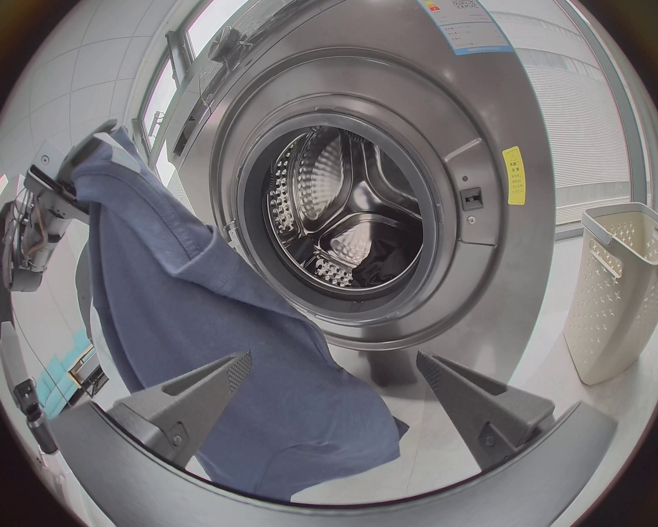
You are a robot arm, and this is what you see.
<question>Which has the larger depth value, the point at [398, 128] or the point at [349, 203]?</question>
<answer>point at [349, 203]</answer>
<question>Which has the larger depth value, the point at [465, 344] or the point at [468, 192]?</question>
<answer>point at [465, 344]</answer>
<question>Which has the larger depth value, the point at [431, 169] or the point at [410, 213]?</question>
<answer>point at [410, 213]</answer>
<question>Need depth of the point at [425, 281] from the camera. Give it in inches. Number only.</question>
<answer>8.0</answer>
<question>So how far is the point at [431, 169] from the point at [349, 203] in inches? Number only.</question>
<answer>13.9</answer>
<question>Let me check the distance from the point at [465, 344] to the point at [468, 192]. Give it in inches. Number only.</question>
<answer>8.6</answer>
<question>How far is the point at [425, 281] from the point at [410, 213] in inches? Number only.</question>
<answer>11.3</answer>
